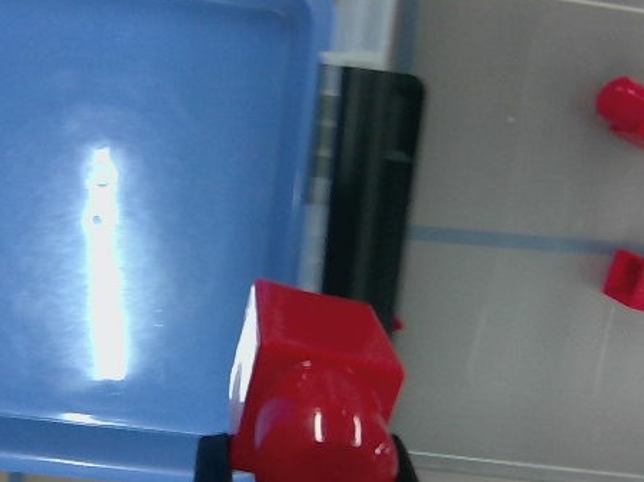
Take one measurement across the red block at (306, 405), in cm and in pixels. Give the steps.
Real span: about 3.2 cm
Edge pixels: (245, 400), (392, 412)
Span in the image = sqrt((392 - 245)^2 + (412 - 400)^2) = 147 px
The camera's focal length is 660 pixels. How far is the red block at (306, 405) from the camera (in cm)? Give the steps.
Distance = focal length * real span / span in the image = 660 * 3.2 / 147 = 14.4 cm
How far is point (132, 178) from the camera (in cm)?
39.9
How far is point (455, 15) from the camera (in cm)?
37.8
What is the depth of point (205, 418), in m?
0.439
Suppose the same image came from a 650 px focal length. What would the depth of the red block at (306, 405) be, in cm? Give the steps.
Distance = focal length * real span / span in the image = 650 * 3.2 / 147 = 14.1 cm
